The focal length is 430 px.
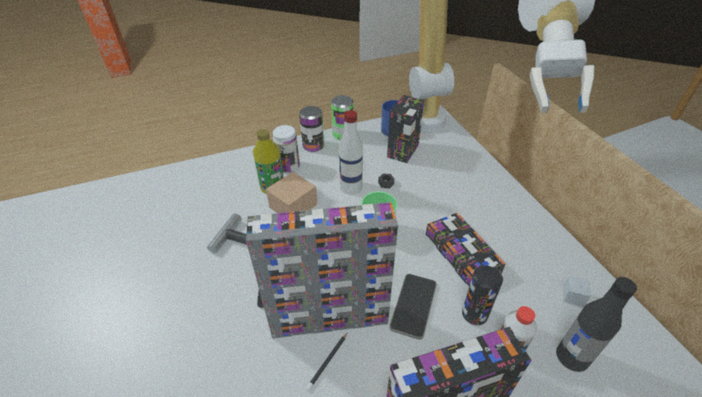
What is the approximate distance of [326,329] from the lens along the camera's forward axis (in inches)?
33.09

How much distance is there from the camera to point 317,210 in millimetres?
681

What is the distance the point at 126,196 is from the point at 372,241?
0.783 m

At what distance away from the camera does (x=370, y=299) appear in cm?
78.8

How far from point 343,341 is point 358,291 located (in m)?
0.134

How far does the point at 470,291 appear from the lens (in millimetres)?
807

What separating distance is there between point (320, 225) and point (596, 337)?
19.25 inches

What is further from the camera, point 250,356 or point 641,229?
point 641,229

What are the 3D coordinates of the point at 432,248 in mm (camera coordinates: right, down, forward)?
(190, 117, 1000)

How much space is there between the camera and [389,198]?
1.010 metres

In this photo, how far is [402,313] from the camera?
0.868m

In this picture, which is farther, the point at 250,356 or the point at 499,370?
the point at 250,356

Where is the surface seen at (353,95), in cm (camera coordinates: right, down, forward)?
(1.9, -65.8, 273.8)

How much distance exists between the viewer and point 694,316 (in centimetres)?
99.4

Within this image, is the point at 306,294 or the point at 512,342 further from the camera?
the point at 306,294

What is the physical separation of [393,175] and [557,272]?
1.553 feet

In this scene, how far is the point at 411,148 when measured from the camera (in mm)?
1214
